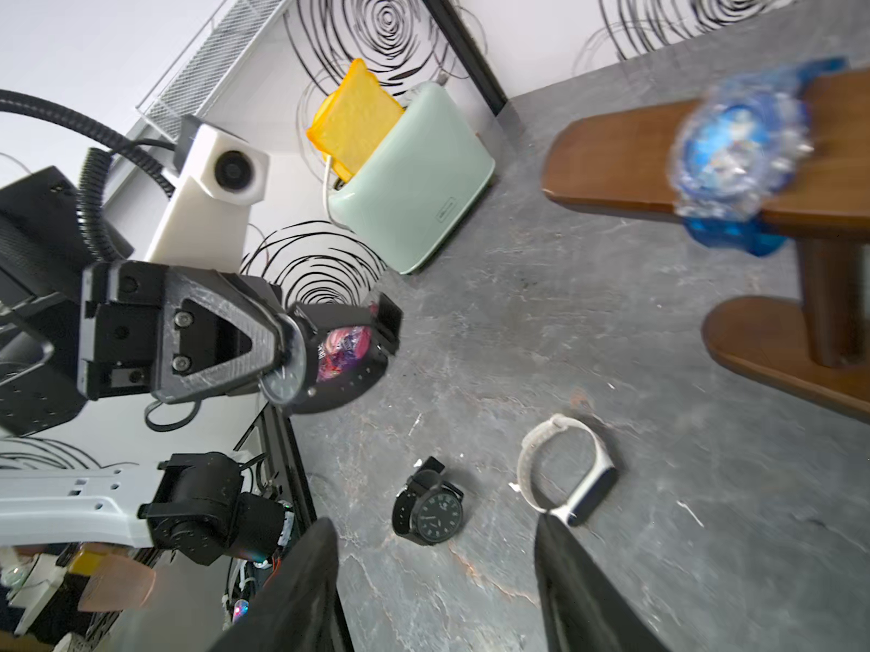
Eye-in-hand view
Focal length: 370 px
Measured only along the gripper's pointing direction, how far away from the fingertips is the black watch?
137 mm
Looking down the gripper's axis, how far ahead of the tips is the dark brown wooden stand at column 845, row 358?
96 mm
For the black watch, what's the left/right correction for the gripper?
left by 9 mm
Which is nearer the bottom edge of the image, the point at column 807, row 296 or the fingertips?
the fingertips
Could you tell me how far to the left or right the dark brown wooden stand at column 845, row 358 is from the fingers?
right by 204 mm
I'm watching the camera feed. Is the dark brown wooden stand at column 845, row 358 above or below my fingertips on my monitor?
above
